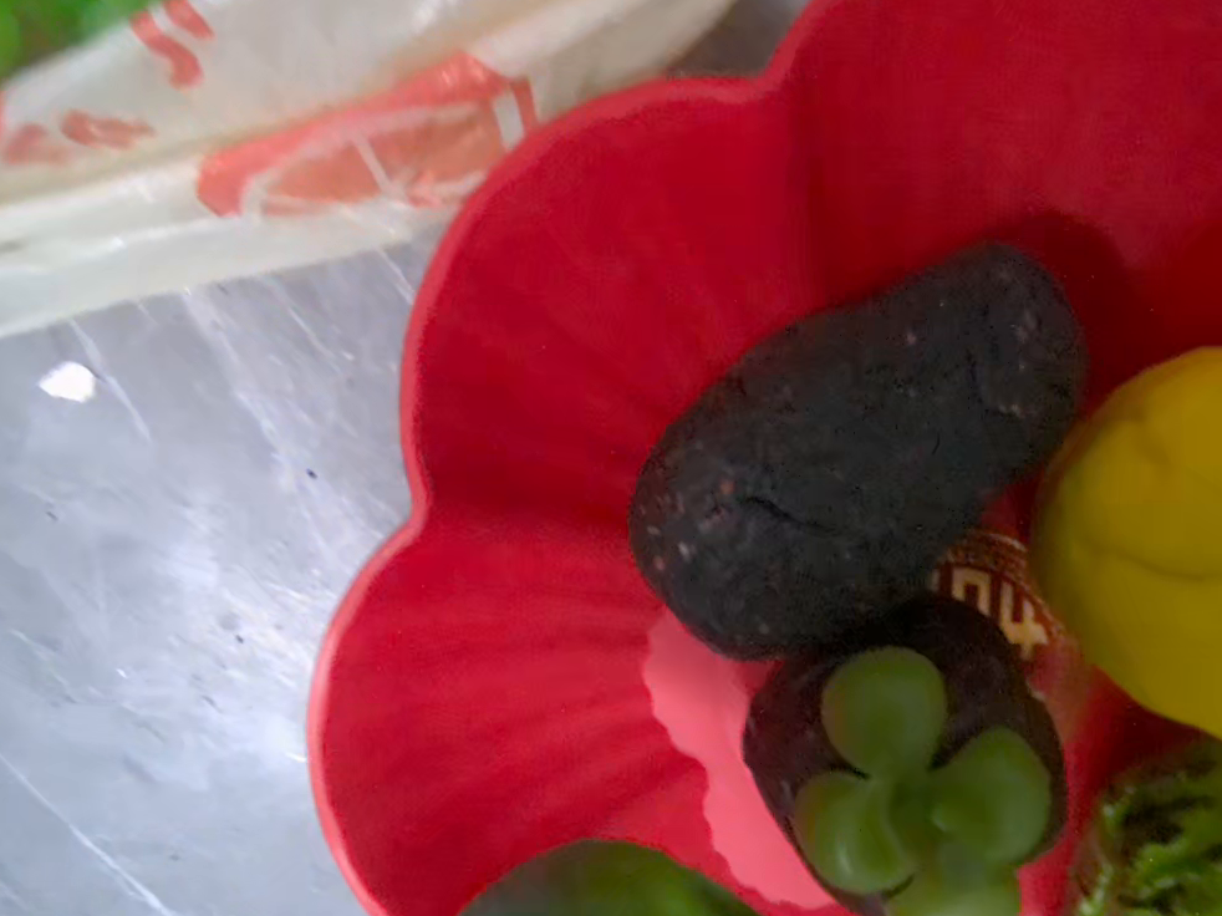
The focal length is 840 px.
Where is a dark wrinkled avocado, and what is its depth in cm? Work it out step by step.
Position in the image: (840, 457)
Endpoints: (766, 340), (950, 543)
Size in pixels = √((950 - 766)² + (543 - 340)²) = 274 px
Actual size ≈ 4.6 cm
Distance from the camera = focal length × actual size / size in pixels = 840 × 4.6 / 274 = 14.1 cm
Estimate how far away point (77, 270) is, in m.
0.153
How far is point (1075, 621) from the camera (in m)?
0.145
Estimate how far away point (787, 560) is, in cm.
14.0
